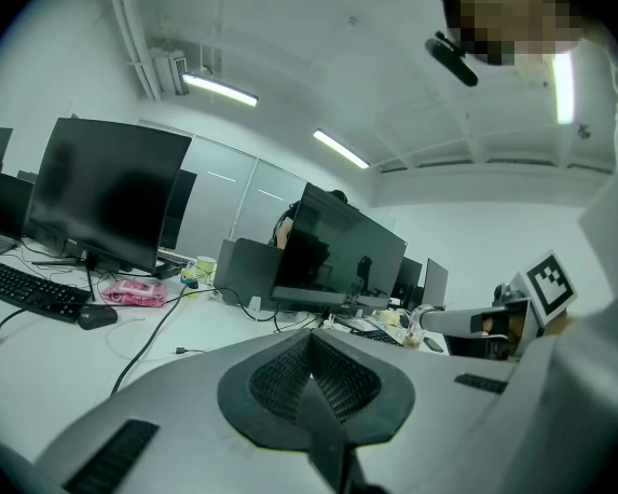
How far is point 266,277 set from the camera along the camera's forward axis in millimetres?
578

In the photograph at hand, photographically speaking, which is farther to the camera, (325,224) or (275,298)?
(325,224)

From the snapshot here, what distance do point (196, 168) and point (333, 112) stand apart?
103.82 inches

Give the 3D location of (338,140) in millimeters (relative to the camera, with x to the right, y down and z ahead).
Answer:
(489, -1780, 2442)

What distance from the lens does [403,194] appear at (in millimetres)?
3288

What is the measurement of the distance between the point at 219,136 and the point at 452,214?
13.987 feet

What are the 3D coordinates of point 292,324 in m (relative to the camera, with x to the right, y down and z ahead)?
(-0.058, 0.277, 0.548)

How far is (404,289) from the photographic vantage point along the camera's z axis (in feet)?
4.12

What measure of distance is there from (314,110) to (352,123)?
764 millimetres

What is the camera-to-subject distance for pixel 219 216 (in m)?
2.55

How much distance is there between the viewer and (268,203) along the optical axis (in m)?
2.91

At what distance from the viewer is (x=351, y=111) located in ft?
7.82

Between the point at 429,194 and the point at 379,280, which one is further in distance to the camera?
the point at 429,194

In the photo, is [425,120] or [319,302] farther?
[425,120]

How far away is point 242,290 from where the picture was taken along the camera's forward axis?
545 millimetres

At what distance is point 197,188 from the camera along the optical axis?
7.605 ft

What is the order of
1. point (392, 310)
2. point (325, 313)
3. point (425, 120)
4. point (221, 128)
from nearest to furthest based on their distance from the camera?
point (325, 313) → point (392, 310) → point (425, 120) → point (221, 128)

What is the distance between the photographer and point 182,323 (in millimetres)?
332

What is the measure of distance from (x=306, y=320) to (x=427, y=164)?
411.1 cm

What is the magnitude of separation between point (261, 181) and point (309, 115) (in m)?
1.71

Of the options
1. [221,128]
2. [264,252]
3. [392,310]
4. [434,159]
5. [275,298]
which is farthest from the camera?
[434,159]

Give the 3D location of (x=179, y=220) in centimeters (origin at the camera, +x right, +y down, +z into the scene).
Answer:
(-59.3, -12.5, 62.7)

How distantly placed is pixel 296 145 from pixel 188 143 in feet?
10.51
